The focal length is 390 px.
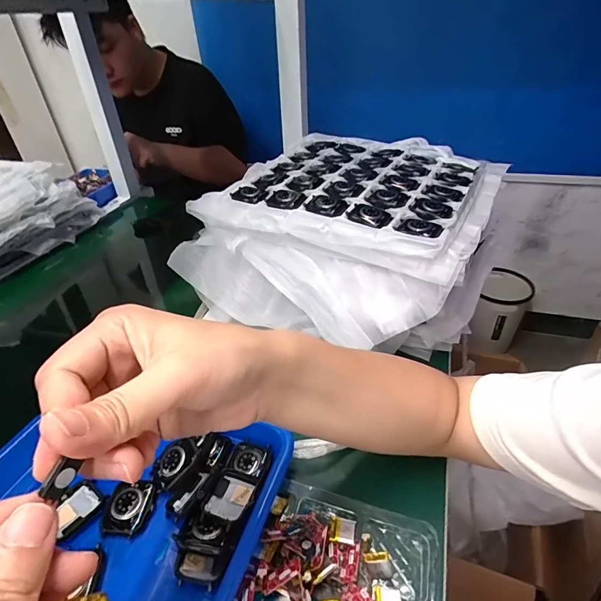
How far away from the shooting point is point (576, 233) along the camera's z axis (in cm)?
109.3

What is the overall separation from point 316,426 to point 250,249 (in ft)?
0.915

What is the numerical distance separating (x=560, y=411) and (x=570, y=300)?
117.3 cm

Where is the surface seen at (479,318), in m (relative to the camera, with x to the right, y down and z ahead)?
(0.544, 0.056, 1.171)

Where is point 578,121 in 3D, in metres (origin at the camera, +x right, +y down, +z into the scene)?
(0.457, -0.295, 0.635)

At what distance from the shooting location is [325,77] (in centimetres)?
72.8

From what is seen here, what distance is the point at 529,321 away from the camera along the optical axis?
1.278 meters

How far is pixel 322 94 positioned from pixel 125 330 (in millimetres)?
731

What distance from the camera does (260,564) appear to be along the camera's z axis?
285mm

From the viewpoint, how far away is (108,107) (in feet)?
2.620

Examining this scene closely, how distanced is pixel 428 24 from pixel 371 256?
258 millimetres

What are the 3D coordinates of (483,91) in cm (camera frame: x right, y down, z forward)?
(26.3, -30.2, 55.7)

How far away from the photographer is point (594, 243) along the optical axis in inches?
43.48

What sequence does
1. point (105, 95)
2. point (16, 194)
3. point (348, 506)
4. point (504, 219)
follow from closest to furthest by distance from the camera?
1. point (348, 506)
2. point (16, 194)
3. point (105, 95)
4. point (504, 219)

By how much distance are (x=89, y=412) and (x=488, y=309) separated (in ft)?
3.903

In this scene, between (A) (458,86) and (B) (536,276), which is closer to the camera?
(A) (458,86)

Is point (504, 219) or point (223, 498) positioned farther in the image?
point (504, 219)

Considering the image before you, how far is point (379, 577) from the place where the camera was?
28.7 centimetres

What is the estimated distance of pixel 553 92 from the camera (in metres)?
0.560

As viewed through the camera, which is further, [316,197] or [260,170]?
[260,170]

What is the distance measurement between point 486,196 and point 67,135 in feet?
5.189

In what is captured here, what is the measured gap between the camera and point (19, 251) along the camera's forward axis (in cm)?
66.9

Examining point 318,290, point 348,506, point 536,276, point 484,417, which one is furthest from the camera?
point 536,276
